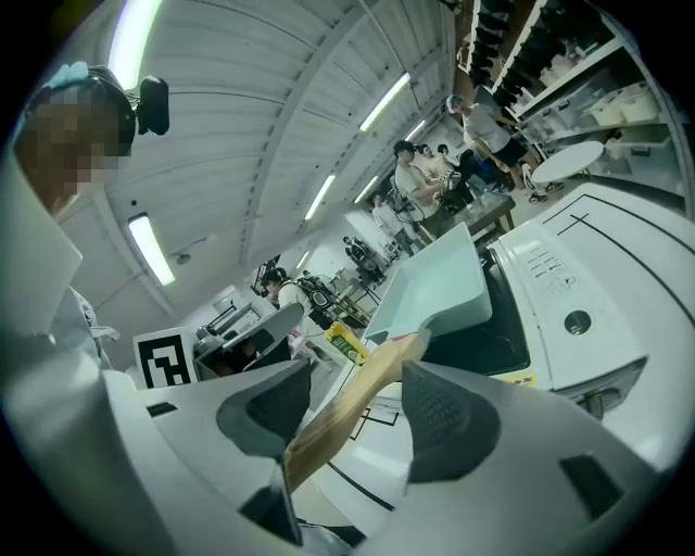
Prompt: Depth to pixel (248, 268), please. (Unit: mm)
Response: The depth is 3701 millimeters.

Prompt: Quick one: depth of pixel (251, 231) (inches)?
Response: 112 inches from the camera.

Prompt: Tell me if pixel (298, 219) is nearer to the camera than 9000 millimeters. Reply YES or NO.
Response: YES

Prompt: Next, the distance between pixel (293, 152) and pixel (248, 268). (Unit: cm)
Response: ~285 centimeters

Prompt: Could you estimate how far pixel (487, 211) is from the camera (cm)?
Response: Pixel (487, 211) sits about 87 centimeters away.

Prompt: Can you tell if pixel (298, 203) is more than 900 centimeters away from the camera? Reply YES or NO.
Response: NO

